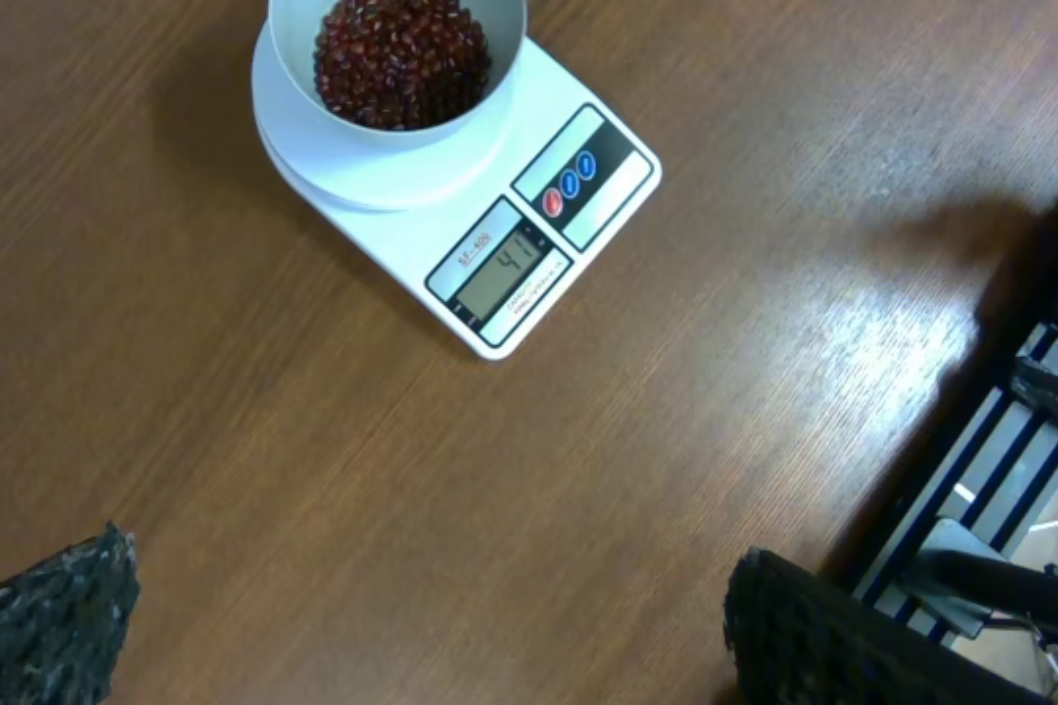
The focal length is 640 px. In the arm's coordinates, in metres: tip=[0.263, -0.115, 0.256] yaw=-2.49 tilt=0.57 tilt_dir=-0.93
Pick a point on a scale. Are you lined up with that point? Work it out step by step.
Scale: at (486, 214)
Spot straight below the gripper: (437, 465)
Error right in the image: about 0.026 m
Error up in the image: about 0.139 m
Image right, in the arm's axes = (cos(yaw), sin(yaw)) = (cos(-2.49), sin(-2.49)) = (-0.795, -0.606)
Image up, in the arm's axes = (-sin(yaw), cos(yaw)) = (0.606, -0.795)
Move = error right * image right + error up * image up = 0.026 * (-0.795, -0.606) + 0.139 * (0.606, -0.795) = (0.064, -0.126) m
Goal = tip + move = (0.263, -0.115) + (0.064, -0.126) = (0.327, -0.241) m
Distance to move = sqrt(0.064^2 + (-0.126)^2) = 0.141 m
Lined up (within 0.02 m)? 0.141 >= 0.02, so no
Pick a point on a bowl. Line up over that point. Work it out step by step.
Bowl: at (294, 55)
Spot straight below the gripper: (437, 465)
Error right in the image: about -0.073 m
Error up in the image: about 0.204 m
Image right, in the arm's axes = (cos(yaw), sin(yaw)) = (cos(-2.49), sin(-2.49)) = (-0.795, -0.606)
Image up, in the arm's axes = (-sin(yaw), cos(yaw)) = (0.606, -0.795)
Move = error right * image right + error up * image up = -0.073 * (-0.795, -0.606) + 0.204 * (0.606, -0.795) = (0.182, -0.118) m
Goal = tip + move = (0.263, -0.115) + (0.182, -0.118) = (0.445, -0.233) m
Distance to move = sqrt(0.182^2 + (-0.118)^2) = 0.217 m
Lined up already (within 0.02 m)? 0.217 >= 0.02, so no
